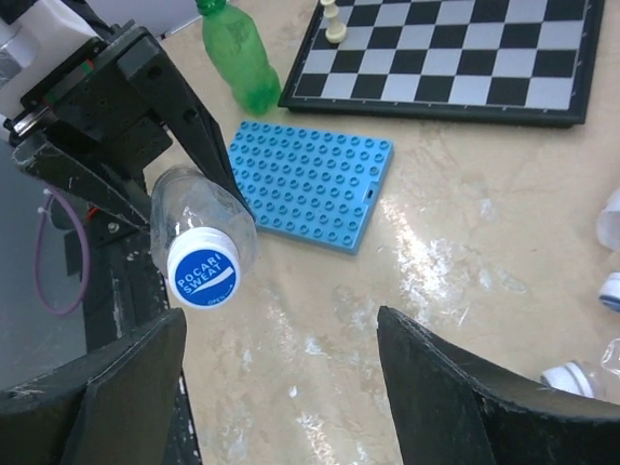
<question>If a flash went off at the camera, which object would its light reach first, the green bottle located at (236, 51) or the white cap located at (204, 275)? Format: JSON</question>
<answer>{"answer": "the white cap"}</answer>
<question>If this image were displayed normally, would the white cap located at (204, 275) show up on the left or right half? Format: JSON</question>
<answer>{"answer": "left"}</answer>
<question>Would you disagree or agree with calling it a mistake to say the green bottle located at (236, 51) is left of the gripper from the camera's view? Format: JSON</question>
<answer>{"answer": "disagree"}</answer>
